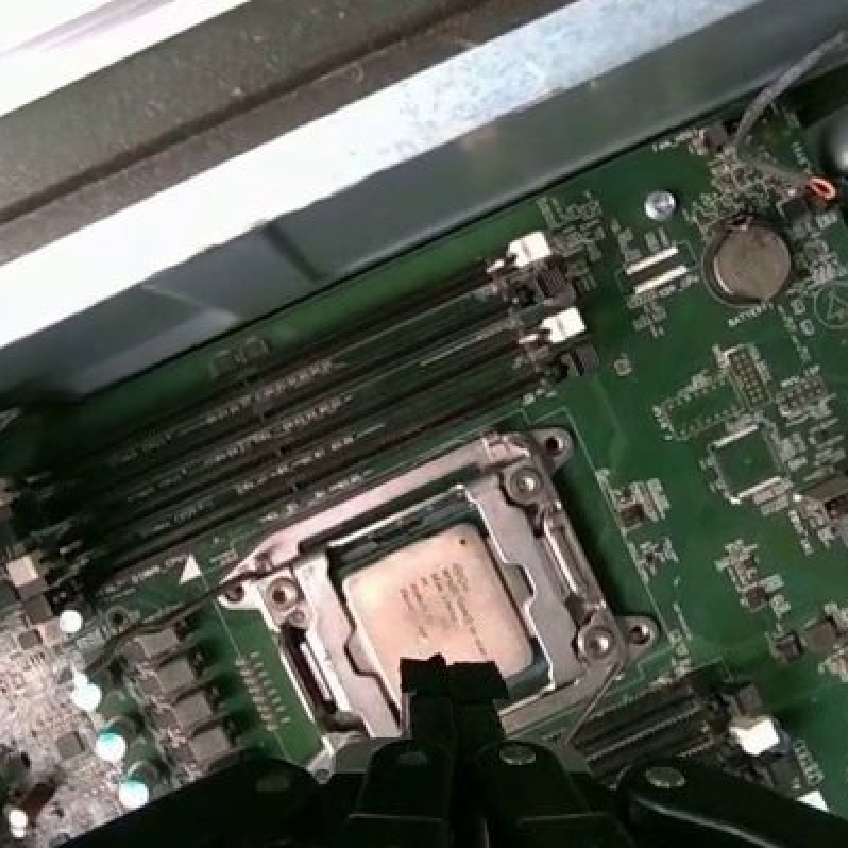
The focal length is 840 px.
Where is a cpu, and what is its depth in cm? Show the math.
Location: (443, 604)
Edges: (367, 648), (504, 591)
Apparent size = sqrt((504 - 367)^2 + (648 - 591)^2) = 148 px
Physical size: about 3.9 cm
Distance = focal length * physical size / apparent size = 840 * 3.9 / 148 = 22.1 cm
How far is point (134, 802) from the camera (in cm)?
21.8
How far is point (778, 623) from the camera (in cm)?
22.6
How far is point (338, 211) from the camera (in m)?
0.144
